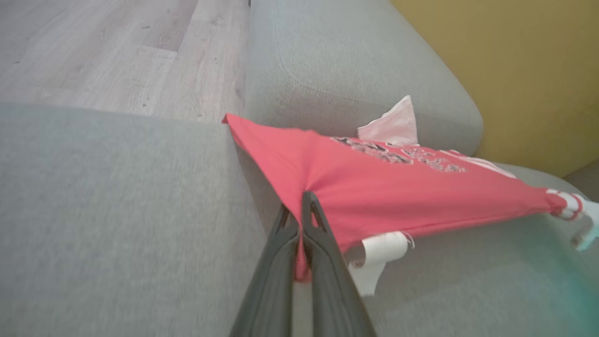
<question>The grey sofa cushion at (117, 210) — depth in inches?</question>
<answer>6.2 inches</answer>
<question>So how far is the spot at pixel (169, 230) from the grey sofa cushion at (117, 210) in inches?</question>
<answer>1.6 inches</answer>
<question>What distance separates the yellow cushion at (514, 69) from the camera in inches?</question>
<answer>21.8 inches</answer>
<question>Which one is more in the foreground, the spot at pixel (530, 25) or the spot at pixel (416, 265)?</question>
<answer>The spot at pixel (416, 265)</answer>
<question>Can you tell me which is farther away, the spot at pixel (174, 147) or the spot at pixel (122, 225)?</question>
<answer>The spot at pixel (174, 147)</answer>
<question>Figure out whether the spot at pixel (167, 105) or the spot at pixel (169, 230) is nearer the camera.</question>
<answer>The spot at pixel (169, 230)</answer>
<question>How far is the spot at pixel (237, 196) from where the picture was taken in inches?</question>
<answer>7.5 inches</answer>
